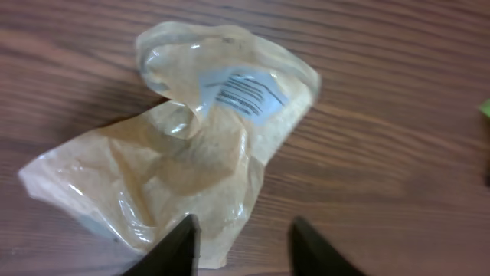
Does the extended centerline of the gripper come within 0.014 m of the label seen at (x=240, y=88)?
No.

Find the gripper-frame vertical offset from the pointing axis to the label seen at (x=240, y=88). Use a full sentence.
The TCP, moving up or down in the gripper's own frame to center on the label seen at (x=240, y=88), needs to go 3.4 cm up.

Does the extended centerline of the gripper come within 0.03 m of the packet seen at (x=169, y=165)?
No.

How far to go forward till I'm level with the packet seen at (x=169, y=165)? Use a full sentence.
The fingertips would draw even with the packet seen at (x=169, y=165) after a forward move of 6.2 cm.

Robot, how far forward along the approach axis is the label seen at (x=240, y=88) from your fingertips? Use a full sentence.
Along the tool axis, the label seen at (x=240, y=88) sits beyond the tool tip by 8.3 cm.

